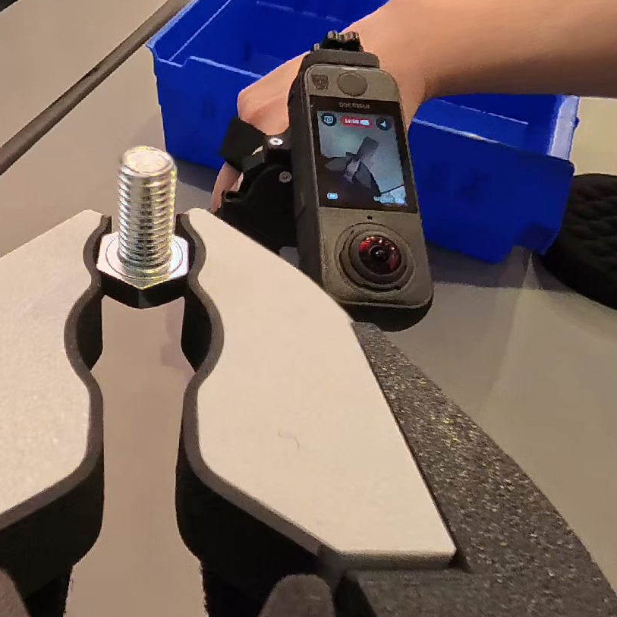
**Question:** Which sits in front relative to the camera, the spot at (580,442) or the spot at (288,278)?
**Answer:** The spot at (288,278).

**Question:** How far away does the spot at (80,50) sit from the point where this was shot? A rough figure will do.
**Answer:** 57 centimeters.

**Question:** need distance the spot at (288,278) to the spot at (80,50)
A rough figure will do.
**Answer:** 58 centimeters.

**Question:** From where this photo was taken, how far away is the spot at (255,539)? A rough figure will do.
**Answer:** 7 centimeters.

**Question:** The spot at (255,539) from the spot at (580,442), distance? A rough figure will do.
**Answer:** 36 centimeters.

